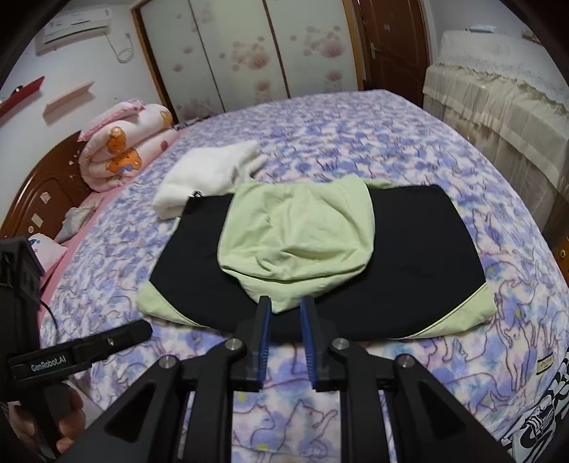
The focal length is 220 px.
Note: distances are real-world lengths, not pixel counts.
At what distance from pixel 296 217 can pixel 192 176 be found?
325 millimetres

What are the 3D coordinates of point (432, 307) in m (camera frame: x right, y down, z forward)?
(0.190, 0.080, 0.226)

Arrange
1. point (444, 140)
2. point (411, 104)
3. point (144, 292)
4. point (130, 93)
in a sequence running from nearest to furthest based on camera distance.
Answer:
point (144, 292) < point (444, 140) < point (411, 104) < point (130, 93)

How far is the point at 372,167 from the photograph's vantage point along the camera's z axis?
18.83 inches

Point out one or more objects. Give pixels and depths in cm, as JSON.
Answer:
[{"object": "garment", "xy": [423, 256], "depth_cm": 27.6}]

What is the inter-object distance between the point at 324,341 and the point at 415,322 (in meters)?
0.21

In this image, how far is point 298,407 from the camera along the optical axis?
0.20 metres

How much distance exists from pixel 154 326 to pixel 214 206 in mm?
275

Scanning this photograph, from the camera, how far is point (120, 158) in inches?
36.16

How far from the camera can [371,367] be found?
6.4 cm

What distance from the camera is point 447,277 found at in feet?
0.80

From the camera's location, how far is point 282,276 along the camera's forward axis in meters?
0.28

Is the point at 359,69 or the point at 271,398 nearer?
the point at 271,398

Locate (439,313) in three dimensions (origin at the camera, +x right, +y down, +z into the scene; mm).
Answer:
(196, 86, 217)

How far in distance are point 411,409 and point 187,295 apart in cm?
34.1

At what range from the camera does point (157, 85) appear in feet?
5.38

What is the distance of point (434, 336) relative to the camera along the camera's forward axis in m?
0.21

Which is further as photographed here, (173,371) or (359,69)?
(359,69)
